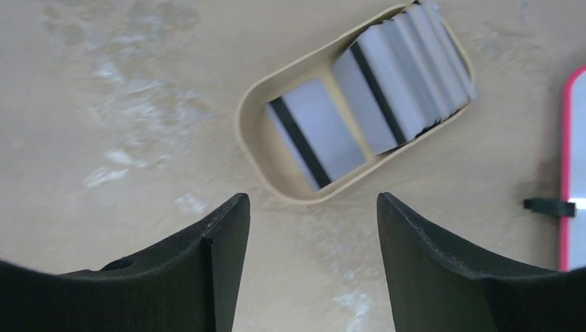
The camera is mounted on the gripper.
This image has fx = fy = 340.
**Question:** How far into the scene is point 273,75, counting from the camera? Tell me briefly.
**Answer:** 26.6 centimetres or so.

**Question:** How far is point 574,53 from me, looking through this camera? Answer in a sentence.
**Answer:** That's 31.4 centimetres.

**Question:** Are the camera and point 244,234 more than 20 centimetres apart? Write 1 for yes and 0 for no.
**Answer:** 0

